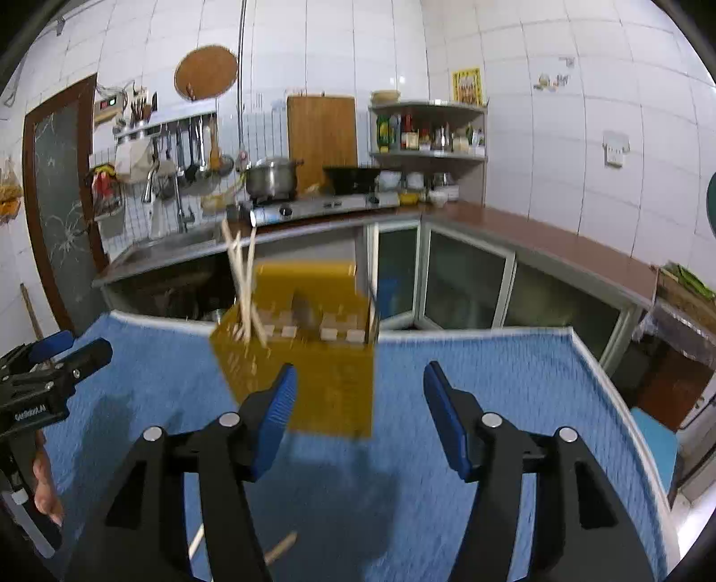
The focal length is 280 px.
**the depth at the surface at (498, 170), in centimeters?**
139cm

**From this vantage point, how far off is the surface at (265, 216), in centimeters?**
102cm

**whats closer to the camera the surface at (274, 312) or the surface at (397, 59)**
the surface at (274, 312)

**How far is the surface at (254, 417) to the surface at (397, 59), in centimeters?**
217cm

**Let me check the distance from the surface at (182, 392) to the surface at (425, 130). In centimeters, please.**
180cm

